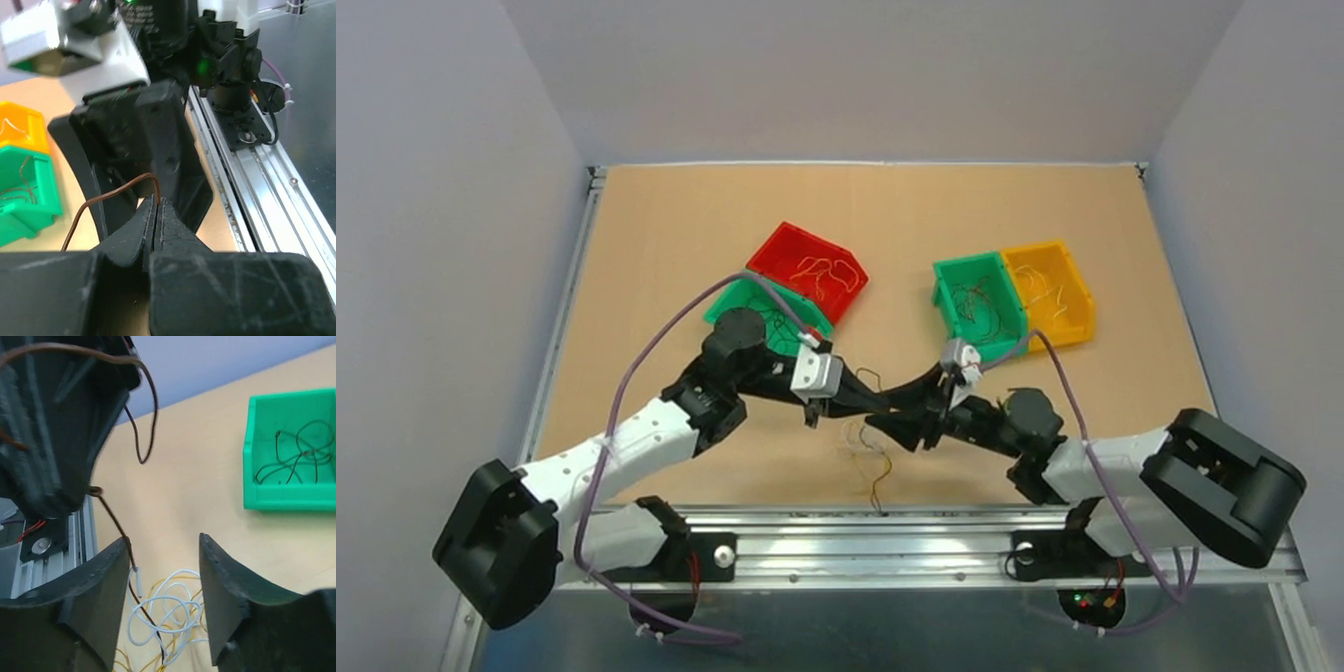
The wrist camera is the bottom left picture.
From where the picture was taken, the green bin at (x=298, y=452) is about 39.8 cm away.
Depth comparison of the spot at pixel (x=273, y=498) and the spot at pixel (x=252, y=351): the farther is the spot at pixel (x=252, y=351).
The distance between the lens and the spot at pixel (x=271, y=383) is 60.2 cm.
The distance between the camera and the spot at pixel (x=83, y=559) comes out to 37.1 cm.
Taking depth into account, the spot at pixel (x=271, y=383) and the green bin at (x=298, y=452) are 28.1 cm apart.
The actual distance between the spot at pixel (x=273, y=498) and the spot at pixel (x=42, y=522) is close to 33.7 cm.
